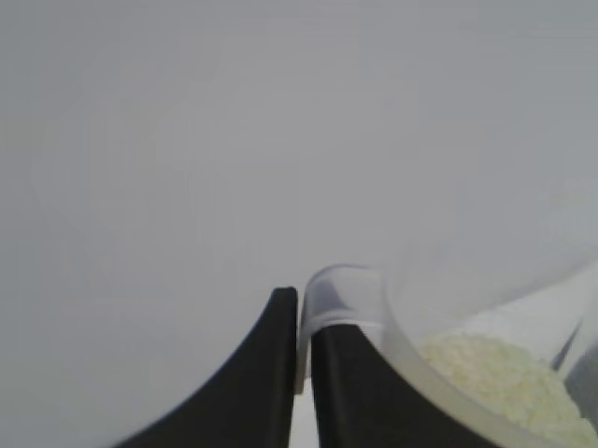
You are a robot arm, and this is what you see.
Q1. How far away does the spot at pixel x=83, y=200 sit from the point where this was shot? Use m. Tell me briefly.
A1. Relative to the camera, the spot at pixel x=83, y=200 sits at a depth of 0.297 meters.

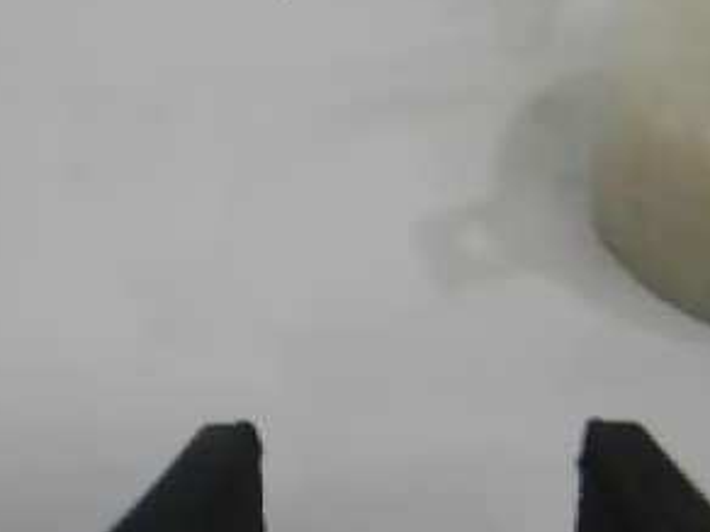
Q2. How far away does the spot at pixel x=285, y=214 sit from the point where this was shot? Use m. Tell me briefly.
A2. Relative to the camera, the spot at pixel x=285, y=214 sits at a depth of 0.209 meters.

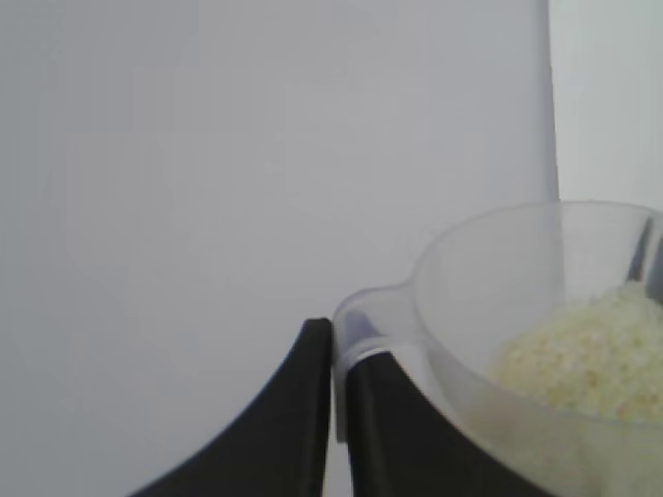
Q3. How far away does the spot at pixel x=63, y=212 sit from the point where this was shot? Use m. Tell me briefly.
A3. Relative to the camera, the spot at pixel x=63, y=212 sits at a depth of 0.406 meters.

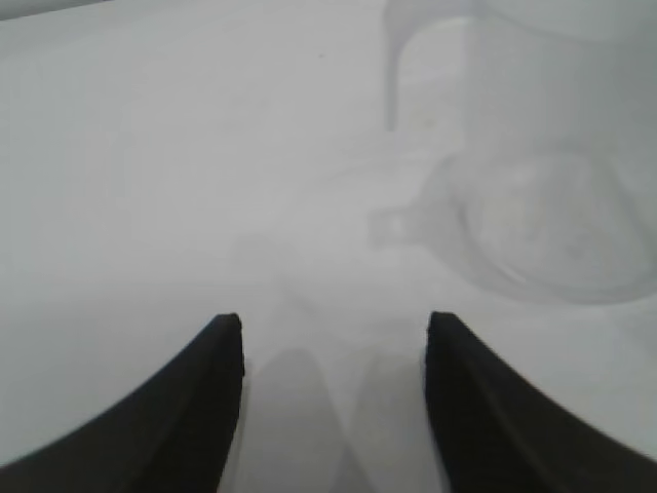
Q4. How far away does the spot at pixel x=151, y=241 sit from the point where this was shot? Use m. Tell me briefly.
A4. Relative to the camera, the spot at pixel x=151, y=241 sits at a depth of 0.176 meters.

